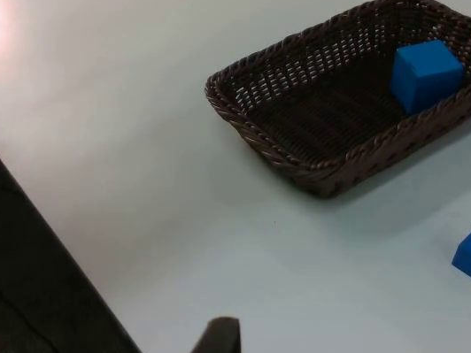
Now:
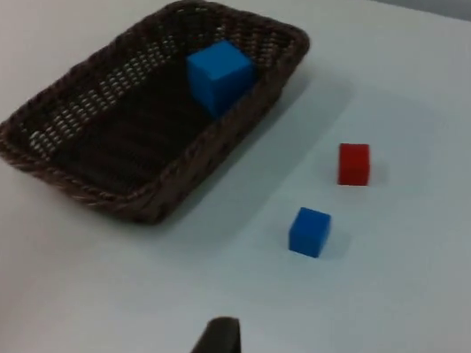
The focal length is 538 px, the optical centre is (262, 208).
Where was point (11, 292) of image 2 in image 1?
[185, 223]
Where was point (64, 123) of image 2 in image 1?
[266, 86]
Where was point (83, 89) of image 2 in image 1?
[291, 59]
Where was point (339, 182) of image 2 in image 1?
out of view
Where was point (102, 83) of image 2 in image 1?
[309, 57]
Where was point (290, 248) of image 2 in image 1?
[455, 263]
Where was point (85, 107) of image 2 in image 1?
[288, 76]
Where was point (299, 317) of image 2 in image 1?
[446, 332]
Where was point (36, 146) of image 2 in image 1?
[239, 100]
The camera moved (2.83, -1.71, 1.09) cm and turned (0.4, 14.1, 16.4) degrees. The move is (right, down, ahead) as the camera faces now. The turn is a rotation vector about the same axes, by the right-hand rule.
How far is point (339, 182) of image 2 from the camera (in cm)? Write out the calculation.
Match in image 1: out of view, so can't triangulate
Depth by eye ≈ 51.9 cm
